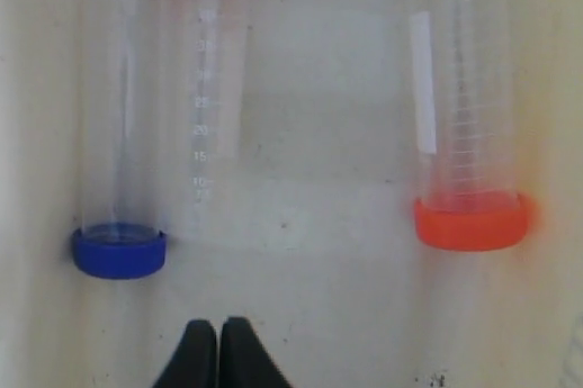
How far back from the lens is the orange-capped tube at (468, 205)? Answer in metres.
0.183 m.
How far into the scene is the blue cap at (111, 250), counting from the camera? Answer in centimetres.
20.2 cm.
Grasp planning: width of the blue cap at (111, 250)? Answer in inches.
1.4 in.
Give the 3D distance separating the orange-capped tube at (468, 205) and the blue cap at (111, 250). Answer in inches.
4.9 in.
